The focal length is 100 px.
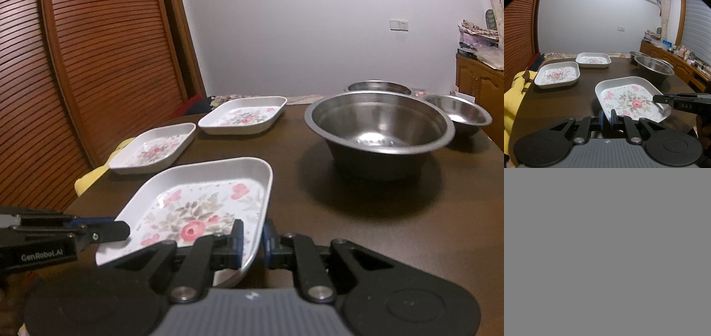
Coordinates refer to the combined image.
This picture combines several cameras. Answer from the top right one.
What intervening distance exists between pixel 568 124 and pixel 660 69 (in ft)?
1.423

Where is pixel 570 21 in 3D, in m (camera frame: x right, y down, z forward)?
(-0.792, -1.442, 1.517)

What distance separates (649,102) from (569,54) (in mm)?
1371

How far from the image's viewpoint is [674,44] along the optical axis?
155.0 cm

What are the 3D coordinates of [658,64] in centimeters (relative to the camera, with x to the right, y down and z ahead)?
(23.6, -11.9, 39.9)

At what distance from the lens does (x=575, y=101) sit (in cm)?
22.2

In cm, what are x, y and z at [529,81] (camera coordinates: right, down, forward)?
(-42.7, -4.6, 39.1)

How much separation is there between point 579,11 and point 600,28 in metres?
0.634

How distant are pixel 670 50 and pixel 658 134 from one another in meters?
2.058

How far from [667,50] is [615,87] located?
190.8 centimetres

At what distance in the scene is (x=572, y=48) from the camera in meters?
1.905

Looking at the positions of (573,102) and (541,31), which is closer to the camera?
(573,102)

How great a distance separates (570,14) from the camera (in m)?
1.430

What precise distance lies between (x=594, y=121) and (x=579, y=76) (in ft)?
0.785

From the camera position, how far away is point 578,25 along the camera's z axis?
1631 millimetres

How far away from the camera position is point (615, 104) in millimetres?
200

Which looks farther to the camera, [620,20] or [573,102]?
[620,20]

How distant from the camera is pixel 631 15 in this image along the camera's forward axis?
169.7cm

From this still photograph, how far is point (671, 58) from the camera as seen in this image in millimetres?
1326

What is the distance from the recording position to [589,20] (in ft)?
5.305

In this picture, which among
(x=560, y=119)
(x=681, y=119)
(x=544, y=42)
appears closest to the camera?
(x=560, y=119)

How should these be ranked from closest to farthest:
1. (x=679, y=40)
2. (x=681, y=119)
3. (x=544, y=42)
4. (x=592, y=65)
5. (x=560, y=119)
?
1. (x=560, y=119)
2. (x=681, y=119)
3. (x=592, y=65)
4. (x=679, y=40)
5. (x=544, y=42)

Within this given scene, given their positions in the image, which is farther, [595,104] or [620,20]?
[620,20]
